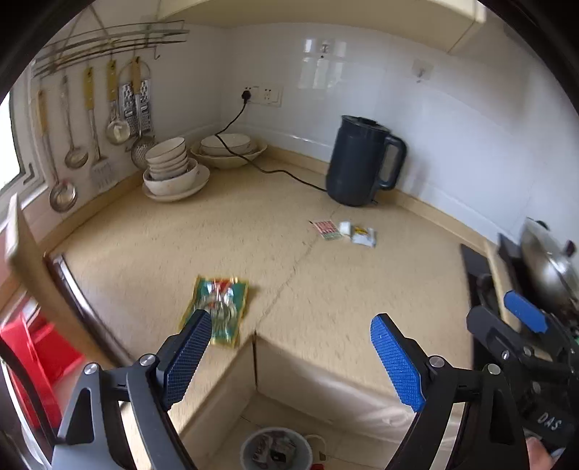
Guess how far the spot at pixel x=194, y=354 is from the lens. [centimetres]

8.3 centimetres

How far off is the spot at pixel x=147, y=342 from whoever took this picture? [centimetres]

23.6 centimetres

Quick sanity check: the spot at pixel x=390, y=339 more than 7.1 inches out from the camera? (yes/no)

No

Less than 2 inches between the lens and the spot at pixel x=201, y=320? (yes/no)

No

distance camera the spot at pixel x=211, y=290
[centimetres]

31.4 centimetres

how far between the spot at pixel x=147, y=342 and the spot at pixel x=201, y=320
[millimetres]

225 millimetres

